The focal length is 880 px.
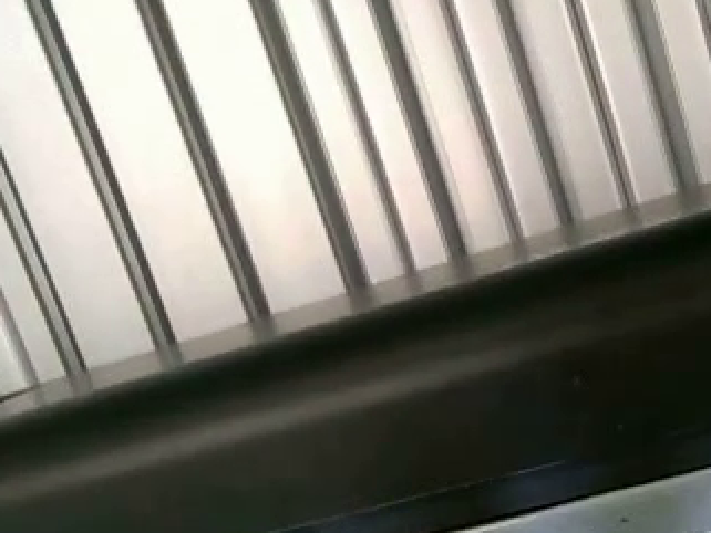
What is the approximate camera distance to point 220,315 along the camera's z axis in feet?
1.114

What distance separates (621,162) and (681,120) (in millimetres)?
24

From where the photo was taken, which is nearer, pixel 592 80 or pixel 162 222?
pixel 592 80

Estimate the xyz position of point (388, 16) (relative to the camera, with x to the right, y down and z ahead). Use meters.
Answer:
(0.012, -0.085, 0.308)

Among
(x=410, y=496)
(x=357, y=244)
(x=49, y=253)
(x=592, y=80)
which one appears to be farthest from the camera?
(x=49, y=253)

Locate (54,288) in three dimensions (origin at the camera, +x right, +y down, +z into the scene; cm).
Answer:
(-11.5, 0.9, 35.7)

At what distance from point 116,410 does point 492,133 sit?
18.3cm

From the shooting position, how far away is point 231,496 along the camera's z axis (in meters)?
0.151

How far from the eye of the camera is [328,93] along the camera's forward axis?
0.317 m

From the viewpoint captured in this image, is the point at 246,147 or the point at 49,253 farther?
the point at 49,253

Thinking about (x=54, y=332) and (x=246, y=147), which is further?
(x=54, y=332)

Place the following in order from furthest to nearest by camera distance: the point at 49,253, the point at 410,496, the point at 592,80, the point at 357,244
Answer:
1. the point at 49,253
2. the point at 357,244
3. the point at 592,80
4. the point at 410,496

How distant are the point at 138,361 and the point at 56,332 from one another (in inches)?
1.48

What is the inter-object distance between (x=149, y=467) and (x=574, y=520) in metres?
0.074

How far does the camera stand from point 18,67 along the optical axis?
346 mm

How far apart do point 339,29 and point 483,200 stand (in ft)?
0.252

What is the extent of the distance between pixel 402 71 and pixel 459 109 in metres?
0.024

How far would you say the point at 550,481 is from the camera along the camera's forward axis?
137 millimetres

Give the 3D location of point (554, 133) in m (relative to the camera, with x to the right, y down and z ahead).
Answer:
(0.068, -0.046, 0.297)

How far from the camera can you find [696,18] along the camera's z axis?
281mm

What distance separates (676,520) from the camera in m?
0.132

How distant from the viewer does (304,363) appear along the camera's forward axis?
150mm

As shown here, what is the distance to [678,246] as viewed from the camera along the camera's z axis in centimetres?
13.3
